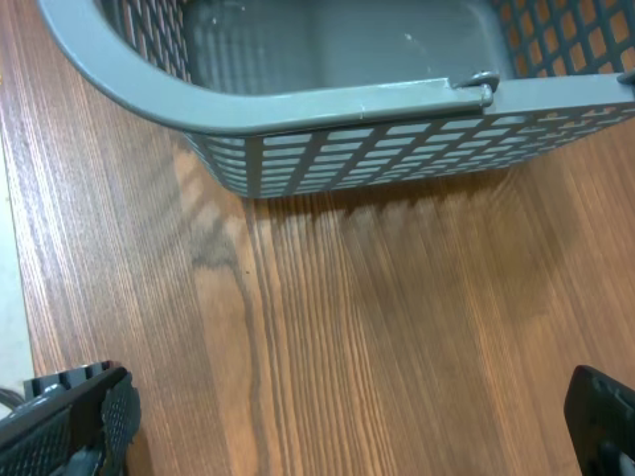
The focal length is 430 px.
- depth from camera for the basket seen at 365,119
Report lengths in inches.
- 6.9 inches.
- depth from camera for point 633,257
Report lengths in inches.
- 20.0 inches.
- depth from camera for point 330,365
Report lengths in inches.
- 16.8 inches.
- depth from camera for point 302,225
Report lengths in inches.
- 17.7 inches.
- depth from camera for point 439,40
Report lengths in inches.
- 19.7 inches.
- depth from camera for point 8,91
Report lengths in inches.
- 17.1 inches.
